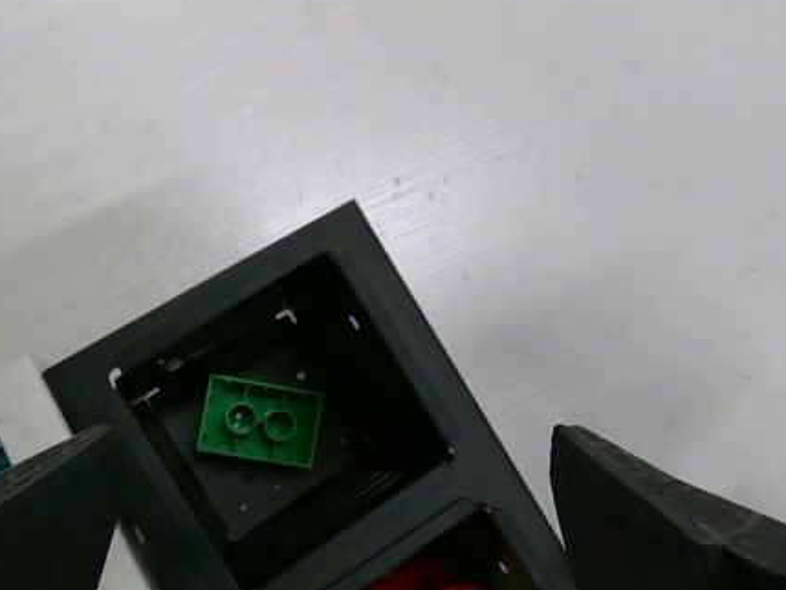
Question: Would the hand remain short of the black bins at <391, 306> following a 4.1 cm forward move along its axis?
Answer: yes

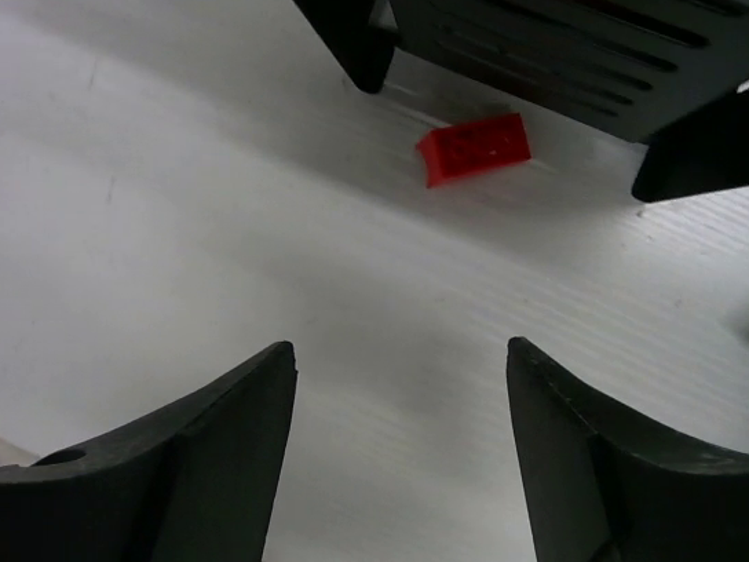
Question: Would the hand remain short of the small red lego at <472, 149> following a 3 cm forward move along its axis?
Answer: yes

